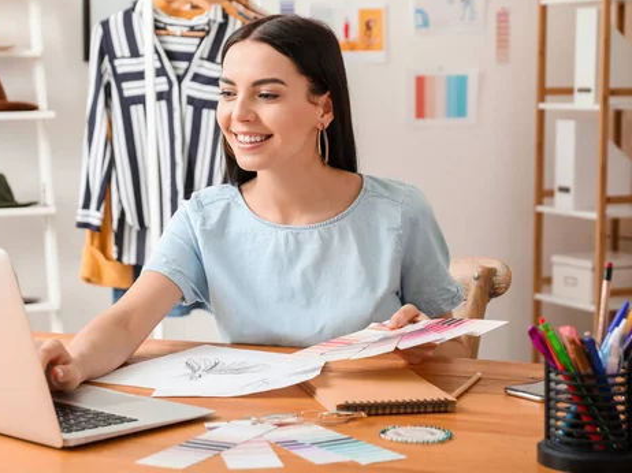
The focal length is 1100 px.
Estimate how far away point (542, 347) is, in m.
1.17
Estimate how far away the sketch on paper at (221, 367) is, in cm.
161.4
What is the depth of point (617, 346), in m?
1.17
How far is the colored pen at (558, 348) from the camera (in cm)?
116.6
